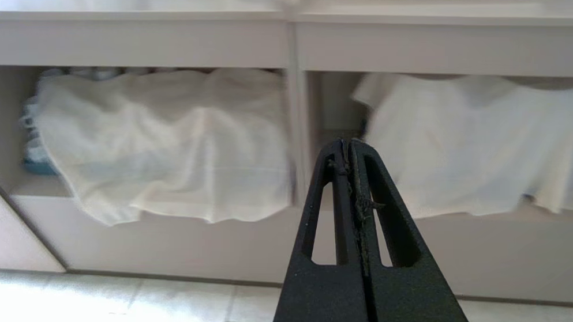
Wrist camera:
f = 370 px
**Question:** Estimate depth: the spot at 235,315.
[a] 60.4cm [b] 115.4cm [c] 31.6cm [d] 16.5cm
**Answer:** [b] 115.4cm

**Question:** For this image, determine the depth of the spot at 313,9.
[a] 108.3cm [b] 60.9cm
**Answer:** [b] 60.9cm

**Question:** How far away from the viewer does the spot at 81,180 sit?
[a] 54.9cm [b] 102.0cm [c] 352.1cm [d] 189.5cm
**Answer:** [b] 102.0cm

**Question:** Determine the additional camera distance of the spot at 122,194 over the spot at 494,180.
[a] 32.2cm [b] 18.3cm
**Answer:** [b] 18.3cm

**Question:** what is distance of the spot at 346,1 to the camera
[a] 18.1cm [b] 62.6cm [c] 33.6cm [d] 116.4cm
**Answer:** [b] 62.6cm

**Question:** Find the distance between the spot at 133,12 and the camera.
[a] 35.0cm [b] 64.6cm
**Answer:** [b] 64.6cm

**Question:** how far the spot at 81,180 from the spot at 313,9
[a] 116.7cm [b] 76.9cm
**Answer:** [b] 76.9cm

